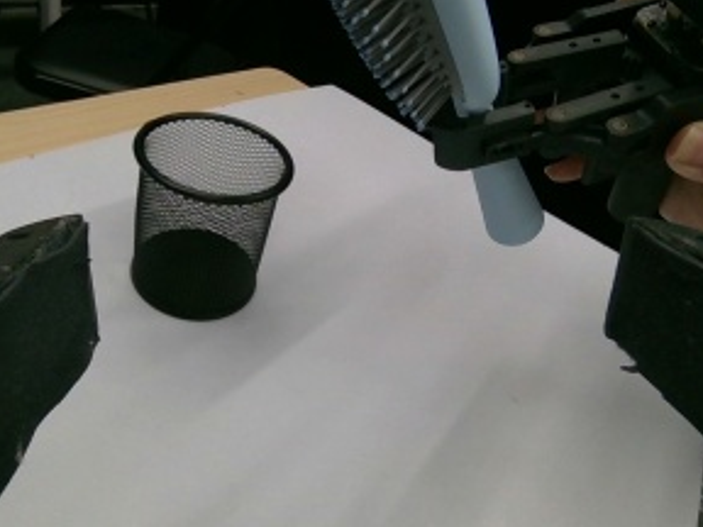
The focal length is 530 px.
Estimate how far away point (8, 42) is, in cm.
185.2
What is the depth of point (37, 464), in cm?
24.1
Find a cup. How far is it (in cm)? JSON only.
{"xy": [216, 162], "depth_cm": 34.9}
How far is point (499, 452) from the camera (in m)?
0.317
